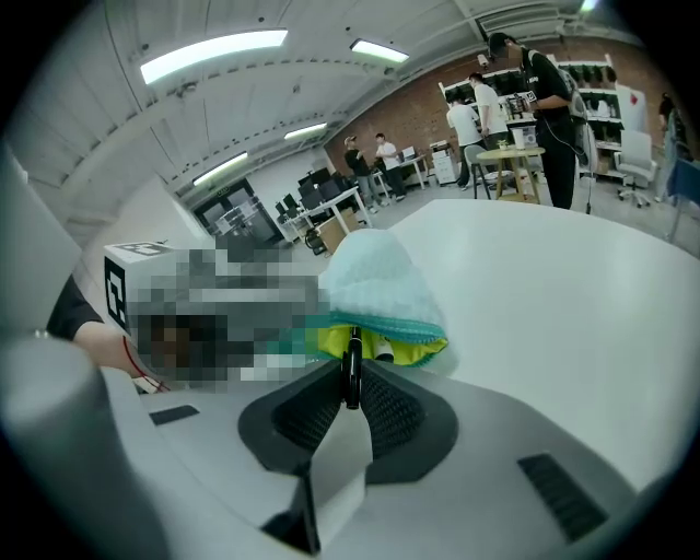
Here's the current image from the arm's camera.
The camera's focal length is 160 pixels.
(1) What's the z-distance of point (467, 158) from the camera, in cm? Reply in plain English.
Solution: Measured from the camera, point (467, 158) is 132.0cm away.
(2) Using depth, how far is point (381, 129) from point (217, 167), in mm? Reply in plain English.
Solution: distance from point (381, 129) to point (217, 167) is roughly 4046mm
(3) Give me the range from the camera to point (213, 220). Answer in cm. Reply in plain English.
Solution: From the lens, point (213, 220) is about 392.6cm away.
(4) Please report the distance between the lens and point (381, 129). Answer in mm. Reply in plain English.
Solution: Looking through the camera, point (381, 129) is about 3525mm away.
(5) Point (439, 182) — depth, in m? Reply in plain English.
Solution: Point (439, 182) has a depth from the camera of 3.149m.
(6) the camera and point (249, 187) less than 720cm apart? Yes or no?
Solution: Yes.
